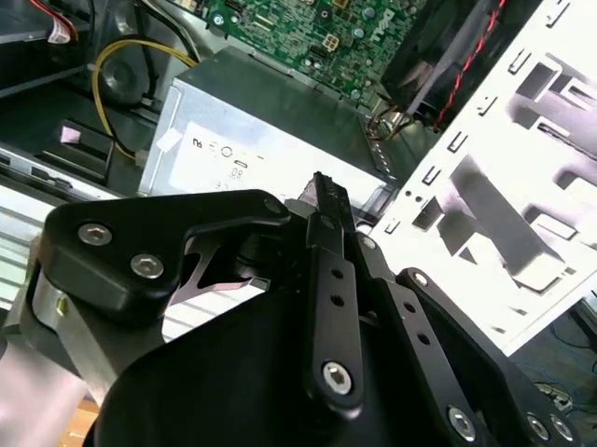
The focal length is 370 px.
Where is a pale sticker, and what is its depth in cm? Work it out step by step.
Pixel: (212, 163)
Edge pixels: (177, 153), (258, 180)
Size in pixels = √((258 - 177)² + (180 - 153)²) = 85 px
Real size ≈ 5.0 cm
Depth = focal length · real size / size in pixels = 370 · 5.0 / 85 = 21.8 cm
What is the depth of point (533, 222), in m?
0.389
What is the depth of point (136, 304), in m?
0.071
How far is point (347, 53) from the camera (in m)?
0.312
